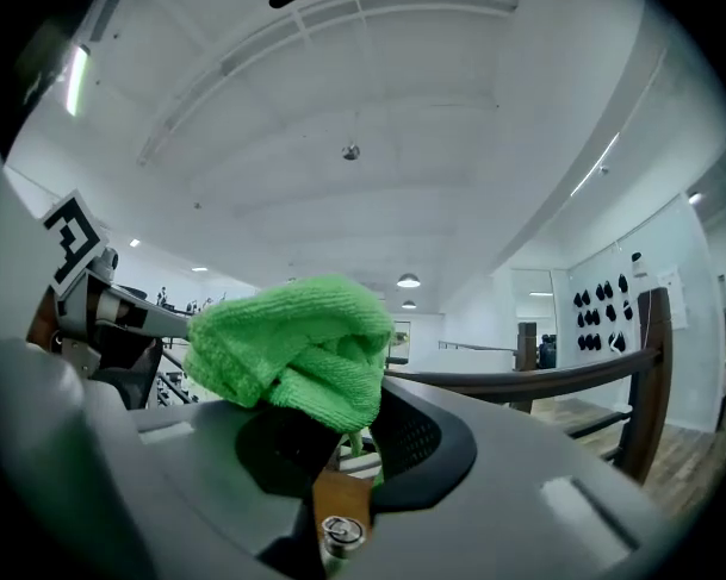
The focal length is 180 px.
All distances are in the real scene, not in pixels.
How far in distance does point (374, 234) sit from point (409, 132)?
238.0 cm

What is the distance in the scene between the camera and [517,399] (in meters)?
0.356

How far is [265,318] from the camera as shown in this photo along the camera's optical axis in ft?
0.242

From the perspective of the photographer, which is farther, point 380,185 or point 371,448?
point 380,185

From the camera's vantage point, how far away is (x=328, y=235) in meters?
4.212

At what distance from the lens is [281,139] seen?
1.962m

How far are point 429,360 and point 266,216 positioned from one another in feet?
13.681

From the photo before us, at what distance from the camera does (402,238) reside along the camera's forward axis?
13.471 feet

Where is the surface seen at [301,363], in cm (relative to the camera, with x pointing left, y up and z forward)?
(3.0, -3.5, 8.0)

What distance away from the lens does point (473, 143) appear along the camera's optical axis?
1797mm

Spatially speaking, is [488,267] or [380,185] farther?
[380,185]

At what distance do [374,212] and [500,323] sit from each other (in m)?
2.987

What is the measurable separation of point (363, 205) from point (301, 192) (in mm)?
1188

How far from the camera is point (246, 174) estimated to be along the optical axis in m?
2.504

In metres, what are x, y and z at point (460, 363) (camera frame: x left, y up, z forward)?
(-1.025, -0.777, 1.675)

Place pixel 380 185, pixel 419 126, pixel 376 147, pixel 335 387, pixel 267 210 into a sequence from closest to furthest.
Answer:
pixel 335 387
pixel 419 126
pixel 376 147
pixel 380 185
pixel 267 210

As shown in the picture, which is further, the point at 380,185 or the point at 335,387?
the point at 380,185

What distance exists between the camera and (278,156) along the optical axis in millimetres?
2236

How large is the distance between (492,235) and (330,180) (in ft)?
8.567

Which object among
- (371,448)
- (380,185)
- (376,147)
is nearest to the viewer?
(371,448)

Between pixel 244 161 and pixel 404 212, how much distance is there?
118.59 inches

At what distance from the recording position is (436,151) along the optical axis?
205.0 cm

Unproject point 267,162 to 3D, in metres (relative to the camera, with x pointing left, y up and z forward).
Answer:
(1.525, 2.040, 2.325)
